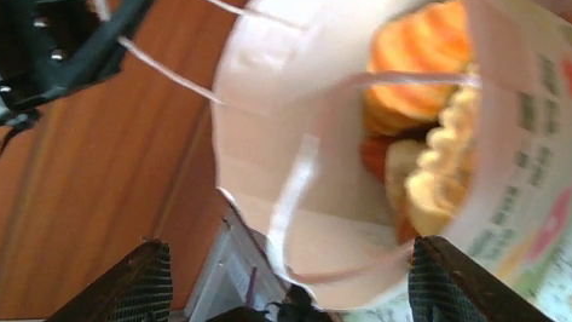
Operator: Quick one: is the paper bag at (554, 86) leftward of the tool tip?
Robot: nope
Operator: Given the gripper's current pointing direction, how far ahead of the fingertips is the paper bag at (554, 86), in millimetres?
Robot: about 139mm
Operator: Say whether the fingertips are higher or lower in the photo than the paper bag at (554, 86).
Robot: lower
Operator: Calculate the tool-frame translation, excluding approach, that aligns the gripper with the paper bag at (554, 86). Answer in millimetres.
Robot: 132mm right, then 25mm down
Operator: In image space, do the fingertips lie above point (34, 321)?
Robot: yep
